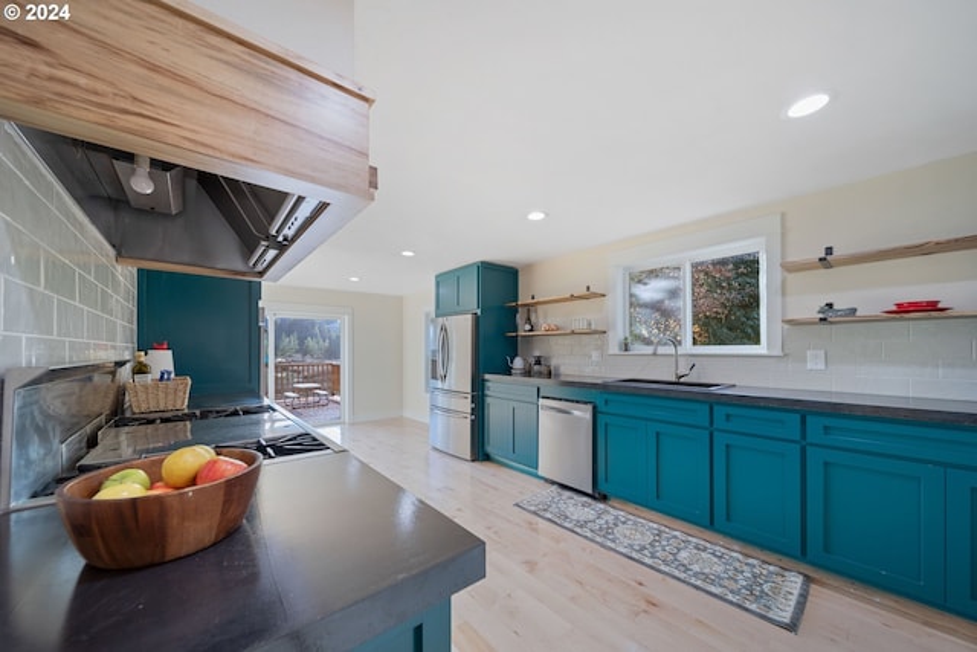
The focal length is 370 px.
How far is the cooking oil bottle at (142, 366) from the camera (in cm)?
183.3
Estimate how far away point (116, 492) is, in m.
0.546
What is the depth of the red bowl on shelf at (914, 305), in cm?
196.0
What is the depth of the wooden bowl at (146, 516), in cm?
50.1
